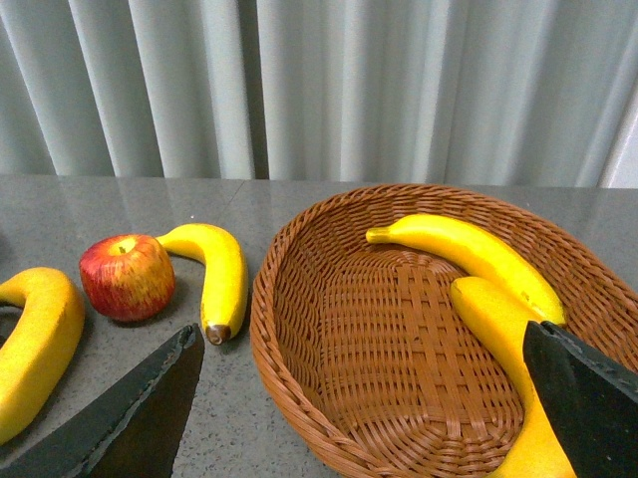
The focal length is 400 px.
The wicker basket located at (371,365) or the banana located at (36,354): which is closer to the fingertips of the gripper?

wicker basket

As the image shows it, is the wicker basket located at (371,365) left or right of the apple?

right

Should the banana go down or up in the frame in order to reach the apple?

up

